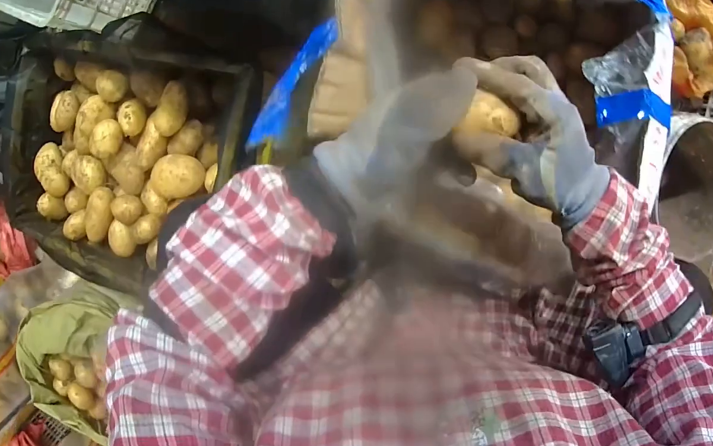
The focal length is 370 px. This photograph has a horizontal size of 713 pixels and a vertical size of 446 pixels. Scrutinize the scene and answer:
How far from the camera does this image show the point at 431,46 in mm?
570

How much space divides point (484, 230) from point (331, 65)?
222mm

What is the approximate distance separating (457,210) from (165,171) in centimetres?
44.7

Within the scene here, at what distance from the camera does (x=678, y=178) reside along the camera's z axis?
54.6cm

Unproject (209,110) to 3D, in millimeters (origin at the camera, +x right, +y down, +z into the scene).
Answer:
(-262, -188, 582)

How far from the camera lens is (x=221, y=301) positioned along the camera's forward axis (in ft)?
0.792

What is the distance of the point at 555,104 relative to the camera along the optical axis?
0.722ft

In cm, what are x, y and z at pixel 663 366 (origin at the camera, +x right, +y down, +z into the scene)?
(23.5, 12.4, 19.7)

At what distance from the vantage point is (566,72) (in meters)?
0.506

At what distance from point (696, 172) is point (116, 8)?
121.9 centimetres

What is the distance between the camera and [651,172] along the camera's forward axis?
329mm

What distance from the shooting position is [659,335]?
0.730 feet

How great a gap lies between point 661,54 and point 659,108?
0.234 feet

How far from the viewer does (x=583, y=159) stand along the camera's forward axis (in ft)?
0.747

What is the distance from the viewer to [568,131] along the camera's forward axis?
22.2 centimetres

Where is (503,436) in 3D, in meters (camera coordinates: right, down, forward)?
(0.084, 0.136, 0.187)
